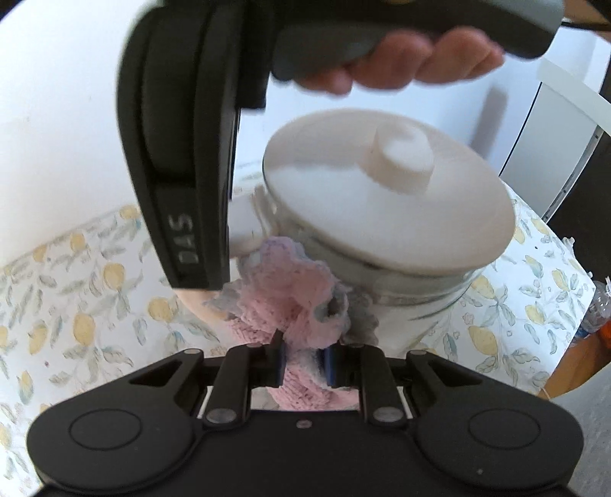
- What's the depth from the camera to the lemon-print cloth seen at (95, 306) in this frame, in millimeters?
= 265
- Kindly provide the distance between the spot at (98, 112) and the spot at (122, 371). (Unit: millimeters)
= 299
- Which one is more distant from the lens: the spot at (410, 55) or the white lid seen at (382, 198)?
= white lid seen at (382, 198)
